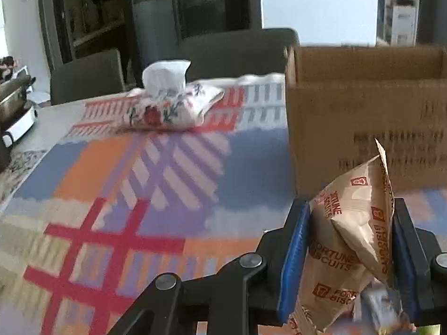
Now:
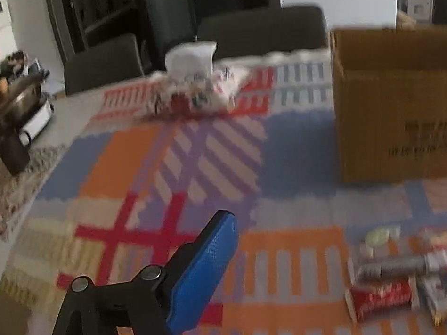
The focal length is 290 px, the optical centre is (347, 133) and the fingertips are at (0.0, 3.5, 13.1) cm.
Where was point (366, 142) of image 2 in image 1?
[316, 153]
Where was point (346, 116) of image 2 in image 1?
[294, 124]
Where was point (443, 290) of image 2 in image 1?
[389, 303]
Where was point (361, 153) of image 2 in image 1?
[311, 164]
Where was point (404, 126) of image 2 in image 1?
[353, 137]
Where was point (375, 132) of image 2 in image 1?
[323, 142]
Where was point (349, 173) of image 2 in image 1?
[300, 185]
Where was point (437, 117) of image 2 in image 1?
[387, 128]
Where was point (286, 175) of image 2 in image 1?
[244, 187]
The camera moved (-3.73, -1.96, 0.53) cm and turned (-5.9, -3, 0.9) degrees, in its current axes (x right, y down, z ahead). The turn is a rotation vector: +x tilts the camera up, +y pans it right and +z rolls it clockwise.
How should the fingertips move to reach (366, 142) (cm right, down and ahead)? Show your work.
In image 1: (316, 153)
Lens distortion: small
Corrected for the turn = (316, 153) rotated by (5.9, 3, -0.9) degrees = (331, 123)
Disparity in x = 331 - 366 = -35 px
Pixels from centre = 331 - 347 = -16 px
Depth = (focal length * move right - pixels from centre * move ahead) / disparity = (290 * (-3.73) - (-16) * 0.53) / (-35) = (-1081.7 - (-8.48)) / (-35) = -1073.22 / (-35) = 30.7 cm
Right of the camera = (x - centre x) * depth / focal length = (366 - 347) * 30.7 / 290 = 2.0 cm
Down from the camera = (y - centre y) * depth / focal length = (142 - 133) * 30.7 / 290 = 1.0 cm
From the fingertips = (right, down, depth) - fingertips = (2.0, 1.0, 30.7) - (0.0, 3.5, 13.1) = (2.0, -2.5, 17.6) cm
Would the fingertips close on that exact spot? no
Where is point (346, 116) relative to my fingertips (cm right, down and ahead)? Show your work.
In image 1: (294, 124)
Lens distortion: small
Corrected for the turn = (294, 124) rotated by (5.9, 3, -0.9) degrees = (309, 95)
Disparity in x = 309 - 346 = -37 px
Pixels from centre = 309 - 347 = -38 px
Depth = (focal length * move right - pixels from centre * move ahead) / disparity = (290 * (-3.73) - (-38) * 0.53) / (-37) = (-1081.7 - (-20.14)) / (-37) = -1061.56 / (-37) = 28.7 cm
Right of the camera = (x - centre x) * depth / focal length = (346 - 347) * 28.7 / 290 = -0.1 cm
Down from the camera = (y - centre y) * depth / focal length = (116 - 133) * 28.7 / 290 = -1.7 cm
From the fingertips = (right, down, depth) - fingertips = (-0.1, -1.7, 28.7) - (0.0, 3.5, 13.1) = (-0.1, -5.2, 15.6) cm
Would the fingertips close on that exact spot? no
